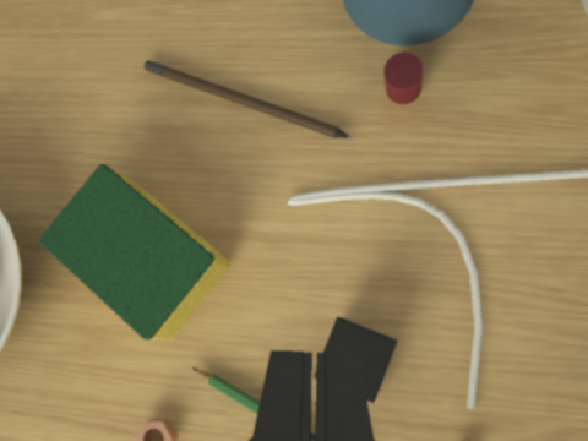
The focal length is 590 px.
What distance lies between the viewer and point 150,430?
343 millimetres

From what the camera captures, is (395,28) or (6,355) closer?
(395,28)

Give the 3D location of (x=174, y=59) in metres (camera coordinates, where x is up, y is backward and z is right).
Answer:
(0.106, -0.389, -0.078)

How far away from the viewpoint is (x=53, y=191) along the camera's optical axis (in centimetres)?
38.8

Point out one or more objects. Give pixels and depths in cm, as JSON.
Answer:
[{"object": "pencil", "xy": [232, 392], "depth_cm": 33.6}, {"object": "cube", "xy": [368, 348], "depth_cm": 30.0}, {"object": "cap", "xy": [403, 77], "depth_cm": 33.0}, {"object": "nut", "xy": [159, 425], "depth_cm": 33.7}, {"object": "pen", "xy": [245, 101], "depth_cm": 36.6}, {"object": "sponge", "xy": [134, 254], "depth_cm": 33.0}]

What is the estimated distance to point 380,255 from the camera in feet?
1.116

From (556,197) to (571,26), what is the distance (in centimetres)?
10.4

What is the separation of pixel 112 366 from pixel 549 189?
277 millimetres

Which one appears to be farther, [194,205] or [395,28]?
[194,205]

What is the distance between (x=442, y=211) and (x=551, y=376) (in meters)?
0.106

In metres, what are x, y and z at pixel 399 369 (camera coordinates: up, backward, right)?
(-0.083, -0.327, 0.059)

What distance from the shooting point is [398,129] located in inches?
13.83

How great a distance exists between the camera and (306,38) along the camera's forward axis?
14.70 inches

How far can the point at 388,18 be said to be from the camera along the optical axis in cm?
33.2

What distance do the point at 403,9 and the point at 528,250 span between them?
0.150m

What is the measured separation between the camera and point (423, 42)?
356mm

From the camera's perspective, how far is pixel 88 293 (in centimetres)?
37.1
